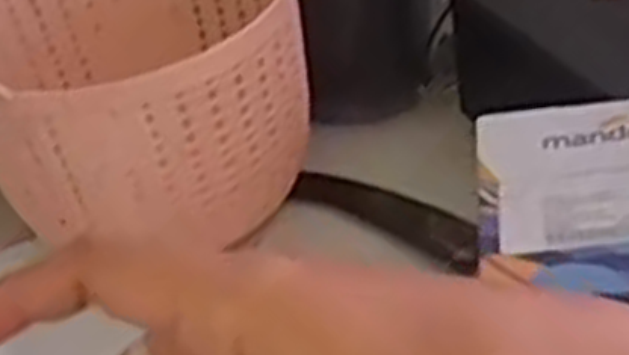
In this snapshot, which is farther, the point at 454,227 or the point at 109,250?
the point at 454,227

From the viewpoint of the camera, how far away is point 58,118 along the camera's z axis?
1.758 feet

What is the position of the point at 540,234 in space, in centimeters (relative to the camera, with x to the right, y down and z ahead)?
(8.9, 2.3, 47.5)

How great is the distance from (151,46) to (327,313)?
0.463m

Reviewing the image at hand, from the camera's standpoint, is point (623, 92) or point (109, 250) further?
point (623, 92)

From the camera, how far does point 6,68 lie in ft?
2.187

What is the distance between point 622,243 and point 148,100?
0.215m

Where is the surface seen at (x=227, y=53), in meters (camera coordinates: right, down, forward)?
(-0.039, -0.056, 0.544)

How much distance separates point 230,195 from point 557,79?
6.54 inches

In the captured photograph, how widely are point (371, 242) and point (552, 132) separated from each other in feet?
0.414

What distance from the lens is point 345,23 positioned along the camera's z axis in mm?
668

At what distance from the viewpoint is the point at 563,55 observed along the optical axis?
0.564 metres

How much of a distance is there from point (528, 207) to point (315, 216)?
6.65 inches

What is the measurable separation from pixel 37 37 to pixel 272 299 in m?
0.450

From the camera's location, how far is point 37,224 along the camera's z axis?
0.615 meters

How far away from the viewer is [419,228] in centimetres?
60.9

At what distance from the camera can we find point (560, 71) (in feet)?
1.845

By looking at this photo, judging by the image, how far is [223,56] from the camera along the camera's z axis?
0.544 metres

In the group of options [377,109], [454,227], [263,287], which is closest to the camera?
[263,287]

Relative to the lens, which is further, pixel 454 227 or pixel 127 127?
pixel 454 227

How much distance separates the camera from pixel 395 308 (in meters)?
0.266

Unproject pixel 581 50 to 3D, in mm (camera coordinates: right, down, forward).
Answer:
(126, -60, 562)

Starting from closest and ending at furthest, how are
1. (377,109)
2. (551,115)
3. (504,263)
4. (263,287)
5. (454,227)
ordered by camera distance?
(263,287), (504,263), (551,115), (454,227), (377,109)
